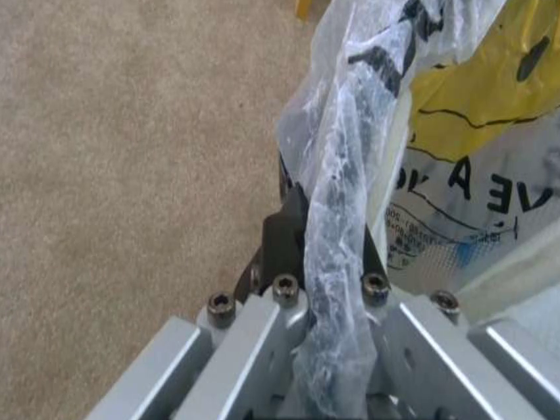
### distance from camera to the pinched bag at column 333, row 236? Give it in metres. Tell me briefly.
Looks like 0.110 m.

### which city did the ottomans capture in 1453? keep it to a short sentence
the ottomans captured constantinople in 1453.

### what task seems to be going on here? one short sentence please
the gripper seems to be picking up or moving a plastic bag.

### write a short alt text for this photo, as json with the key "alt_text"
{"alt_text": "a metal gripper holding a crumpled translucent plastic bag above a beige carpet"}

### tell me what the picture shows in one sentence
a silver and black gripper is pinching a clear, crinkled plastic bag with yellow and black printing, with tan carpet off to the left.

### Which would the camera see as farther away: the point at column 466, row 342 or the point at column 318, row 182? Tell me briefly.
The point at column 318, row 182, by depth.

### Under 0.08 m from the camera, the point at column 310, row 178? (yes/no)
No.

